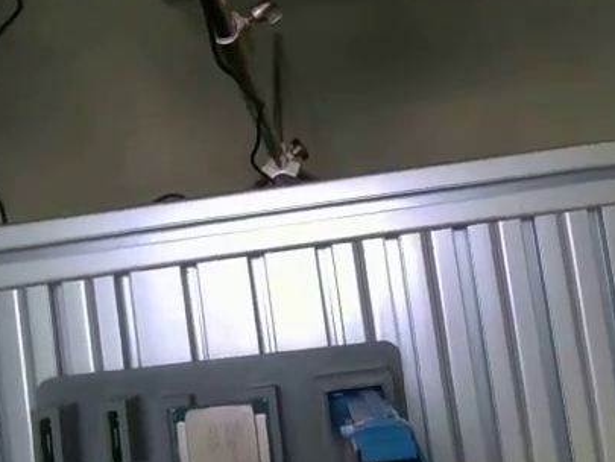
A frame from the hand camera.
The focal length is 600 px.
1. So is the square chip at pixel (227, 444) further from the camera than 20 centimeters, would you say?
Yes.
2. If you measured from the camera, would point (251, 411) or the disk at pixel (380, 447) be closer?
The disk at pixel (380, 447) is closer to the camera.
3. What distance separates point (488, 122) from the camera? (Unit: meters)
Close to 1.205 meters.
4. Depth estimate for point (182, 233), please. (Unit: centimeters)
About 35.2 centimeters.
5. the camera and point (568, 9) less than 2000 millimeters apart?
Yes.
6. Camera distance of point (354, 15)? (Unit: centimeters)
Approximately 125.2 centimeters.
